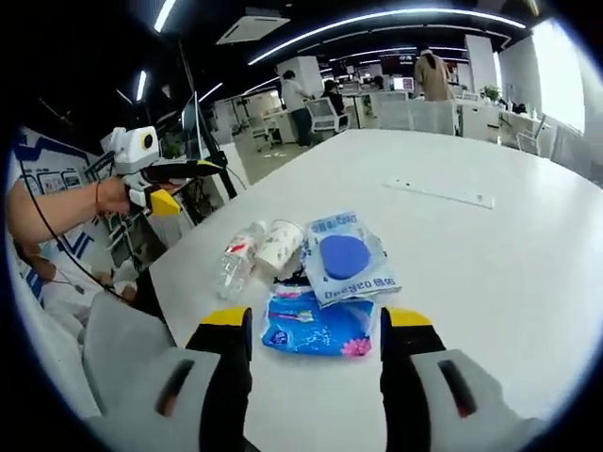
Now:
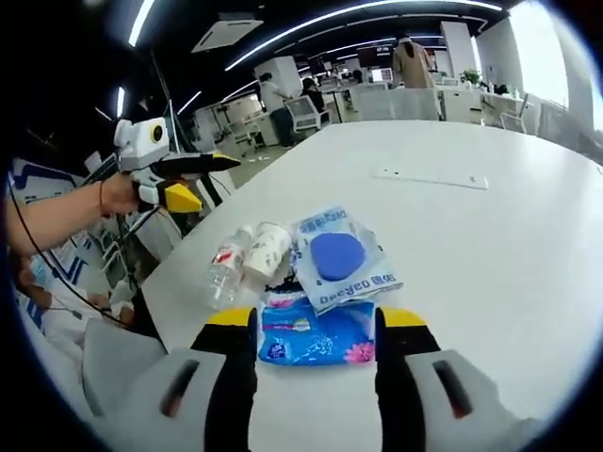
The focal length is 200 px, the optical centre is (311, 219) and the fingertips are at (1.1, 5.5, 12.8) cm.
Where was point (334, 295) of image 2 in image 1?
[338, 292]
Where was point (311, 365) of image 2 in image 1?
[310, 354]
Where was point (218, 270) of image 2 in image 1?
[229, 260]
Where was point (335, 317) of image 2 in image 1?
[337, 312]
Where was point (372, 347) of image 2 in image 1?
[371, 343]
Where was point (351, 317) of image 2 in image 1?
[351, 314]
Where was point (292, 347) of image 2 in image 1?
[294, 336]
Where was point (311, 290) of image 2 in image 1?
[317, 285]
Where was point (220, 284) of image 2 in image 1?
[230, 273]
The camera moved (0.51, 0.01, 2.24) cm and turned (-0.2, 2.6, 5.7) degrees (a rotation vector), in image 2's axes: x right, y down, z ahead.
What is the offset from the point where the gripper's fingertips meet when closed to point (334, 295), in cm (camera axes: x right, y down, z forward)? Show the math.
In image 1: (338, 292)
Lens distortion: small
Without the rotation = (338, 292) rotated by (0.2, -2.6, -5.7) degrees = (336, 288)
Disparity in y = 288 − 295 = -7 px, too small to triangulate
Depth by eye ≈ 20.2 cm
Right of the camera ≈ 2.5 cm
Down from the camera ≈ 8.3 cm
Offset = (right, down, depth) − fingertips = (2.5, 8.3, 20.2) − (1.1, 5.5, 12.8) = (1.4, 2.8, 7.4) cm
If I closed now, would that point be between the fingertips? no
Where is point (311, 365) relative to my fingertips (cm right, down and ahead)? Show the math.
In image 1: (310, 354)
Lens distortion: too large to triangulate
Depth by eye ≈ 16.8 cm
Right of the camera ≈ 0.0 cm
Down from the camera ≈ 15.5 cm
Offset = (right, down, depth) − fingertips = (0.0, 15.5, 16.8) − (1.1, 5.5, 12.8) = (-1.1, 10.0, 4.0) cm
If I closed now, would that point be between the fingertips? no
